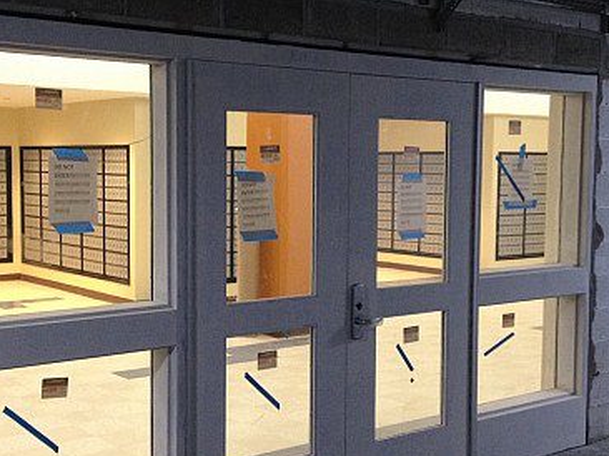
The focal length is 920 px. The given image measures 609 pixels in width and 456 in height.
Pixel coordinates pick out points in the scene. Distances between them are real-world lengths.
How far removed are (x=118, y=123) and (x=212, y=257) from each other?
2.13 feet

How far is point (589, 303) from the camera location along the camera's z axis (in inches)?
211

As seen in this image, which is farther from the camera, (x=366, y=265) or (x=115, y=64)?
(x=366, y=265)

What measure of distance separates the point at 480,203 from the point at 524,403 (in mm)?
1195

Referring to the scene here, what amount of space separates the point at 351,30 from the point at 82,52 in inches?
51.2

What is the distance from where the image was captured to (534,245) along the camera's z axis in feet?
17.2

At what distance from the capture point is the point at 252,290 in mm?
3897

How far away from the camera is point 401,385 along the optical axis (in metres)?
4.55

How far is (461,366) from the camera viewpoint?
4723 mm

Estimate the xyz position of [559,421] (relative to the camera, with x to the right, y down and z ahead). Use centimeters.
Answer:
(144, 110, 523)

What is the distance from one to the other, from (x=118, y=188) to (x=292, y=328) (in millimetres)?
992

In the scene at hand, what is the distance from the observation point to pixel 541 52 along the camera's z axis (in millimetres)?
4985

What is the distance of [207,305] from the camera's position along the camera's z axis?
3729mm

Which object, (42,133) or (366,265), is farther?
(366,265)

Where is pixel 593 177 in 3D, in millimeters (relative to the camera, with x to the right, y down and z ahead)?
(1634, -287, 5281)

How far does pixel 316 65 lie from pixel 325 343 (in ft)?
4.05

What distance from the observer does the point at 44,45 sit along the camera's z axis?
3.27 m

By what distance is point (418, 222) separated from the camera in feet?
14.9

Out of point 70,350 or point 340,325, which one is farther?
point 340,325

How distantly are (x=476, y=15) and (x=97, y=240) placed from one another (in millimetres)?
2280

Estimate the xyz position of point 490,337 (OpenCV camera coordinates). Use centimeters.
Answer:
(98, 58, 491)
